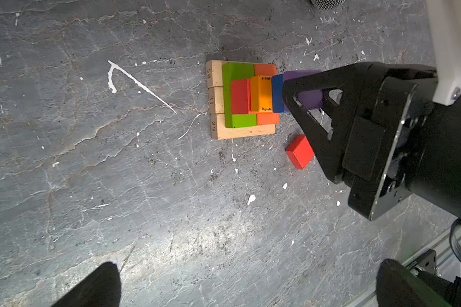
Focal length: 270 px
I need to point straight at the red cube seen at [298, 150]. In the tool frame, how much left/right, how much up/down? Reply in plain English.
To center the red cube seen at [298, 150] on the tool axis, the gripper moves 2.5 inches right and 3.3 inches down.
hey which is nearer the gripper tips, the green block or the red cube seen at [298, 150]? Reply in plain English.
For the green block versus the red cube seen at [298, 150], the item nearer the tool tip is the green block.
